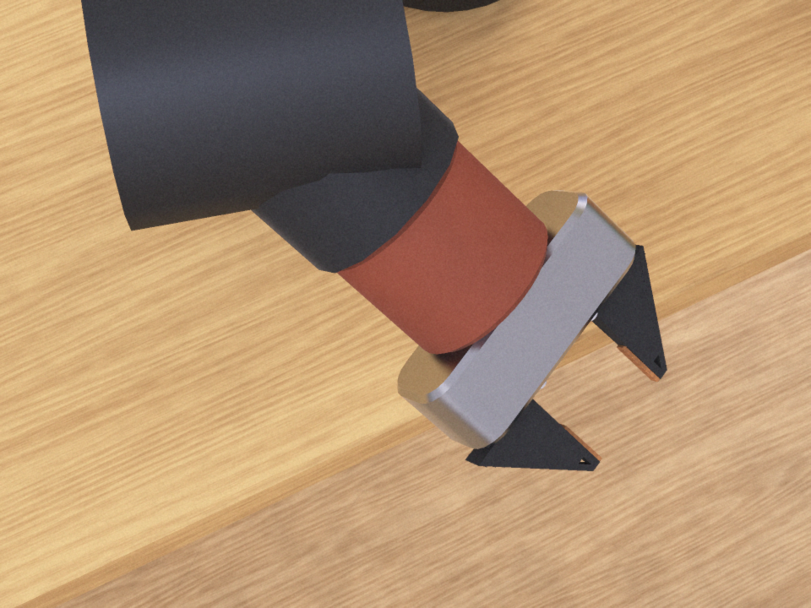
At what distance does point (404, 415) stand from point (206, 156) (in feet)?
0.862

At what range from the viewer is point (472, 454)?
2.120 feet

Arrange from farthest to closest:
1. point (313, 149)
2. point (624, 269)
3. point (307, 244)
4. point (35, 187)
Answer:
point (35, 187) > point (624, 269) > point (307, 244) > point (313, 149)

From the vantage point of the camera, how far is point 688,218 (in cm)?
82.9

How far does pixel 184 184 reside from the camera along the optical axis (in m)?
0.559

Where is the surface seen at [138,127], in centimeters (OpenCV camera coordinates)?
(-8.9, -5.9, 54.2)

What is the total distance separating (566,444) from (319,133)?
0.588 feet

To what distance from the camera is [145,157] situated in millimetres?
547

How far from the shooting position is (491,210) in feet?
1.971

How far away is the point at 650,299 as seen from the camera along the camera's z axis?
2.172 ft

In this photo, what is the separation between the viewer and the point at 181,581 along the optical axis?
1.658 metres

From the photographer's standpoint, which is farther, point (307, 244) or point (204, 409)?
point (204, 409)

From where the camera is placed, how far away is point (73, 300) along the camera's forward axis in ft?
2.642

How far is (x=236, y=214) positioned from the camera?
0.826 m

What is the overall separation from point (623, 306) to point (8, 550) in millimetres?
310

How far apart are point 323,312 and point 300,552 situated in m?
0.906

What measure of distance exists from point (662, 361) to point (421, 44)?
0.905ft

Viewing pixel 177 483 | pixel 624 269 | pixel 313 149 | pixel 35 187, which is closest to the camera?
pixel 313 149

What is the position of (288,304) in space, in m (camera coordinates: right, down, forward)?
(-0.058, 0.000, 0.806)

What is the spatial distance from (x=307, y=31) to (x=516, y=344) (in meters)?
0.151

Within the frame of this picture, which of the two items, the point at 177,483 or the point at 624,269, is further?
the point at 177,483

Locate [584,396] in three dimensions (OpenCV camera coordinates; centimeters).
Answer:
(19.2, 10.0, 174.8)

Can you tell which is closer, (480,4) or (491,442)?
(491,442)
